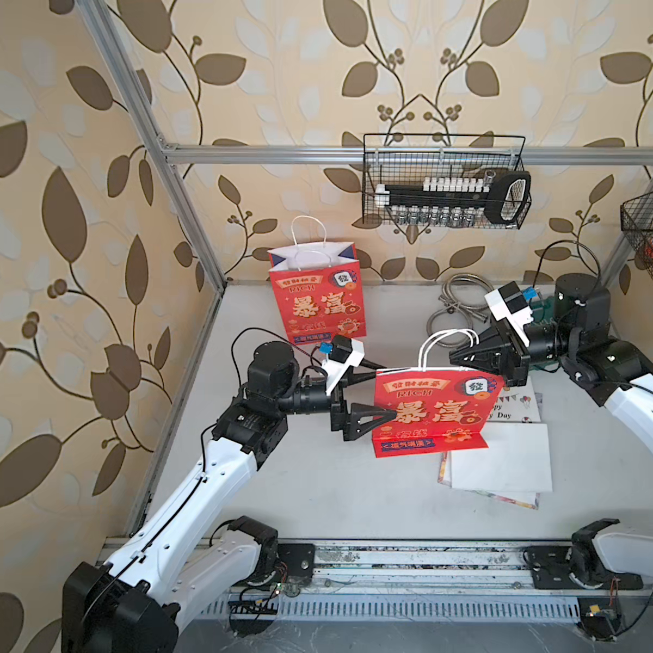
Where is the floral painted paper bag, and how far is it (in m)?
(530, 499), 0.832 m
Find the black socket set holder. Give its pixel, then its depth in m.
(505, 197), 0.852 m
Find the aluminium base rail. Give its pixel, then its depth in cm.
(361, 581), 74.0 cm
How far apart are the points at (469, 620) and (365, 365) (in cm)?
48.7
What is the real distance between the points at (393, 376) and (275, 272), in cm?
43.3
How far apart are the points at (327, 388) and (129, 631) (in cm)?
33.6
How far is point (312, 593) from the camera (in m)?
0.729
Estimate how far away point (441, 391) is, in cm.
65.7
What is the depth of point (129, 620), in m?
0.375
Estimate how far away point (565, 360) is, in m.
0.549
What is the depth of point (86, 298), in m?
0.730
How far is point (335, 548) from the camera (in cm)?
78.8
